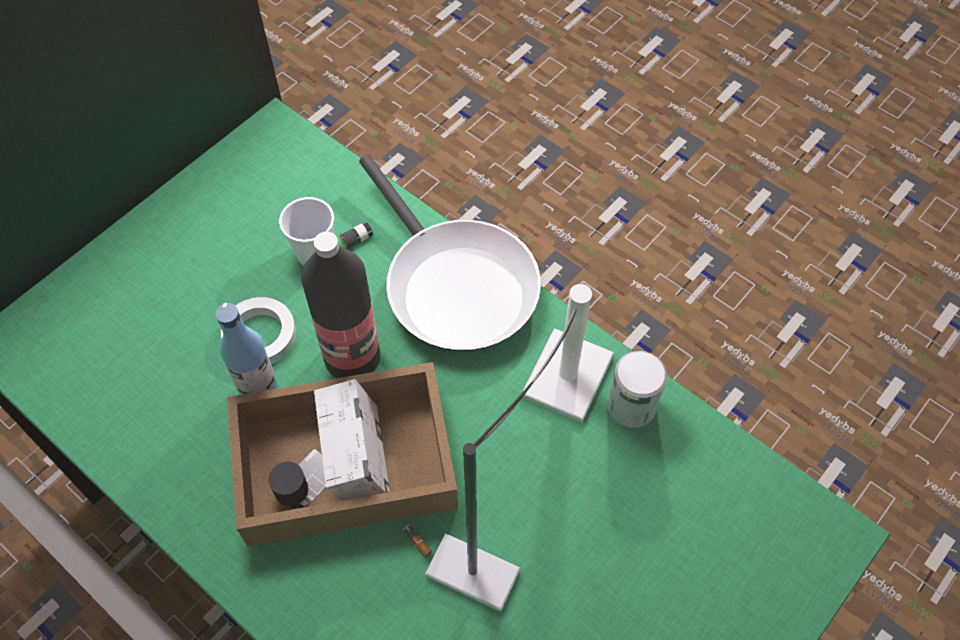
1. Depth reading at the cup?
about 5.5 feet
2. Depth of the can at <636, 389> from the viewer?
about 4.7 feet
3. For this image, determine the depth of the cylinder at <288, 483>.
about 4.7 feet
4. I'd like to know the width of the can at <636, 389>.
about 0.2 feet
